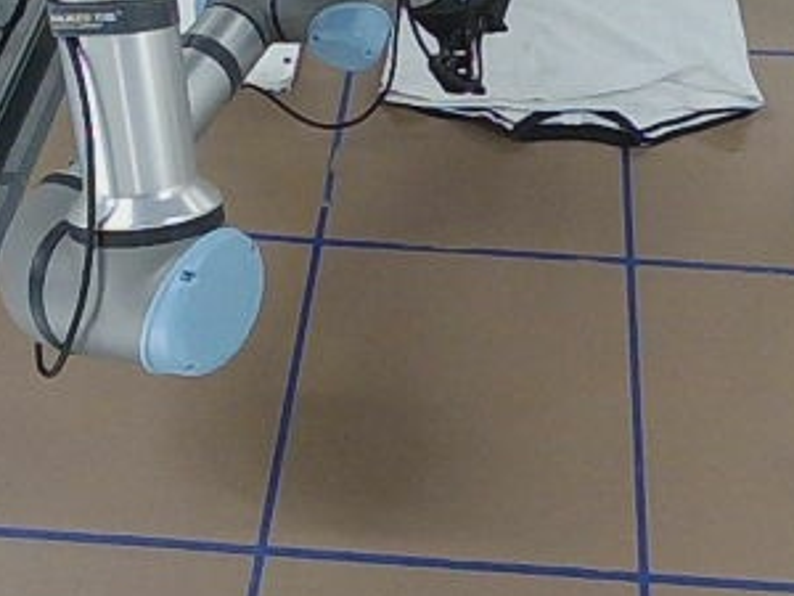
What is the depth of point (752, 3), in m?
1.523
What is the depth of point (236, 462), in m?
1.079
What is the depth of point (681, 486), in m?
1.066
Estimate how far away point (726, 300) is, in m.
1.205
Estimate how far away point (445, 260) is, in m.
1.237
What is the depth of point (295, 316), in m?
1.191
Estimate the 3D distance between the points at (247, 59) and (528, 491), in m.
0.543
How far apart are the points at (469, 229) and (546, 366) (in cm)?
22.3
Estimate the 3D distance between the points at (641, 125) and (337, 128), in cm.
42.5
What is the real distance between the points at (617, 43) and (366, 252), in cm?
52.3
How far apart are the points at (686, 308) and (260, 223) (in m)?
0.550
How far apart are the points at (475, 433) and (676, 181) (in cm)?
46.4
